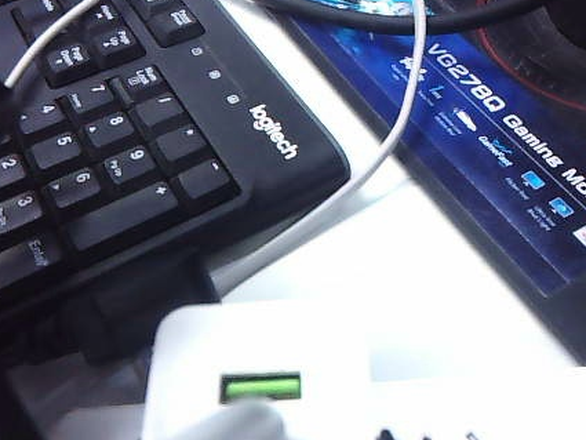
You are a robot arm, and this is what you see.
Is the spot at pixel [368, 338] more than 100 mm from where the picture was taken? (yes/no)
Yes.
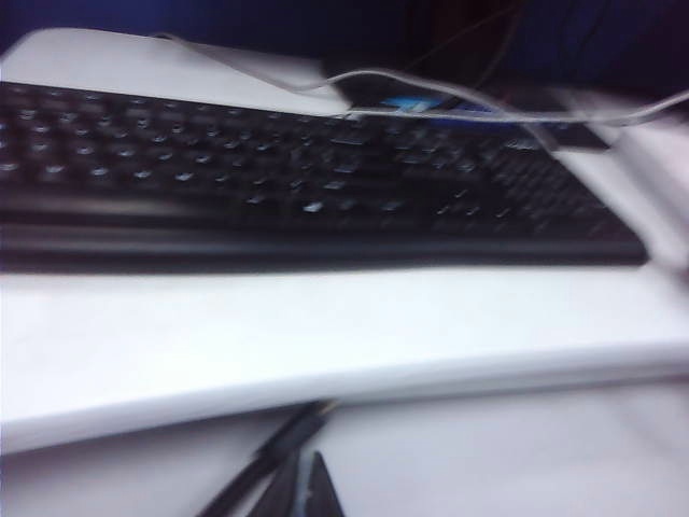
Is the spot at pixel [473, 209] more than 200 mm from where the picture was taken? (yes/no)
Yes.
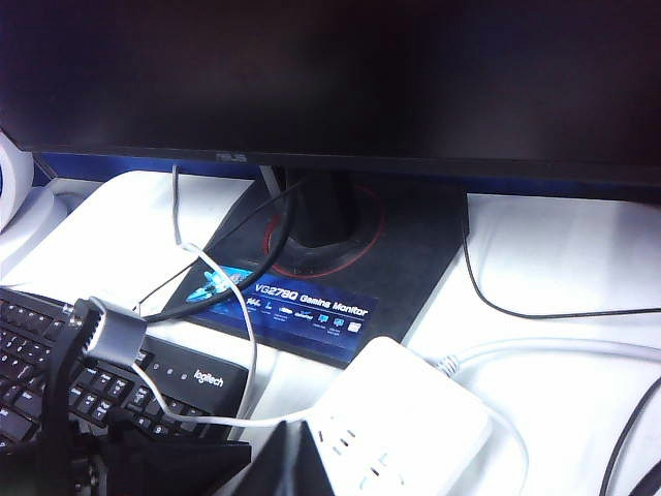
Is the spot at pixel [574, 93] more than 300 mm from where the picture was taken? (yes/no)
No.
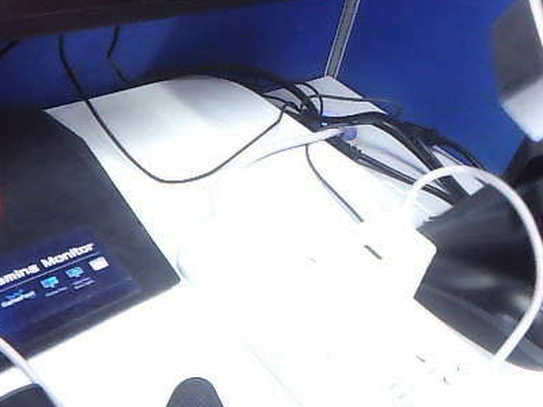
Is the spot at pixel [251, 41] more than 1000 mm from where the picture was taken? (yes/no)
No.
